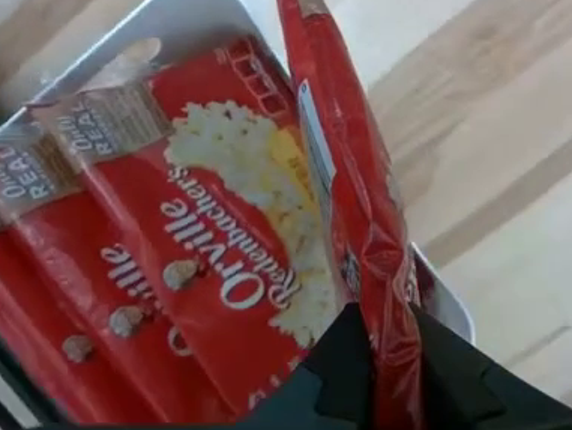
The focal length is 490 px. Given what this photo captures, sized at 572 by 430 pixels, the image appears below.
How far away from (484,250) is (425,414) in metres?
0.21

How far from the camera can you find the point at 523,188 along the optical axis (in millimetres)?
254

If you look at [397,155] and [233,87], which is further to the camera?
[397,155]

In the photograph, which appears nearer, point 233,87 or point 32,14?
point 233,87

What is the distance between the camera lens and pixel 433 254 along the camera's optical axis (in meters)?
0.27

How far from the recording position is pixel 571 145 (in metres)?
0.25

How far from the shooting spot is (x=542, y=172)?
251mm

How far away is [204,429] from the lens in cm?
3.6

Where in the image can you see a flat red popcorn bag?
(340, 191)

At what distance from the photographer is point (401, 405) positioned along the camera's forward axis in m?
0.07

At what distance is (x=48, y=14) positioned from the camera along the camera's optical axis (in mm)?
306

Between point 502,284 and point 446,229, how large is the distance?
4.5 cm

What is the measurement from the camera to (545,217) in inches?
9.94

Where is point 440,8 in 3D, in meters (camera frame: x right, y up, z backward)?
(0.082, 0.109, -0.255)

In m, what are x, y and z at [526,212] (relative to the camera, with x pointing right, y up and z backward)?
(0.132, 0.001, -0.255)

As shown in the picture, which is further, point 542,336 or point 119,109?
point 542,336

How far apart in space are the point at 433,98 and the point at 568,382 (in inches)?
7.02

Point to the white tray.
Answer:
(204, 0)

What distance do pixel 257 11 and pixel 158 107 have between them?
108mm
